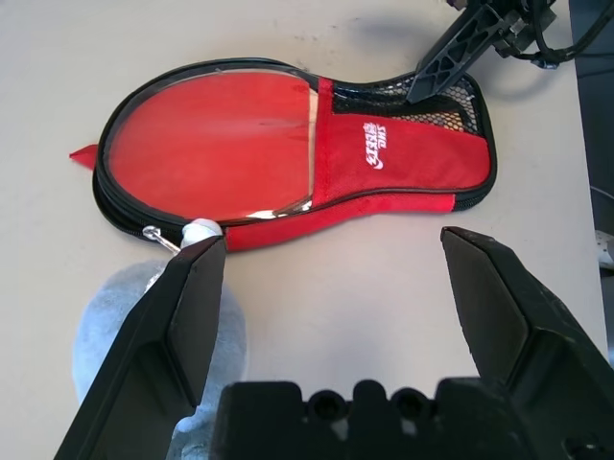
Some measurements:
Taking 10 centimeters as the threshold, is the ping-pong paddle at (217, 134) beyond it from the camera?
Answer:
Yes.
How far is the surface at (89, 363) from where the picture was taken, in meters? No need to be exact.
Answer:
0.16 meters.
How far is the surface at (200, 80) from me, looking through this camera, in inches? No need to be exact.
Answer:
12 inches.
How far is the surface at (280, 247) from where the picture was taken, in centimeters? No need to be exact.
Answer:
24 centimeters.
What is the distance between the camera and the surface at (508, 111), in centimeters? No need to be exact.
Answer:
30 centimeters.
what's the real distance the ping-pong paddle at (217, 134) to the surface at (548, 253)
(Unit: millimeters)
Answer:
235 millimeters.
